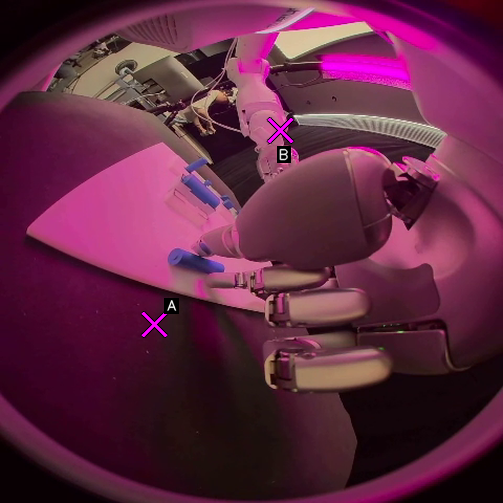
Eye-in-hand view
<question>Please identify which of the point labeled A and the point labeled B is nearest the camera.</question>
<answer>the point labeled A</answer>
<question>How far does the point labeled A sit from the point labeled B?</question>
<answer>44.8cm</answer>
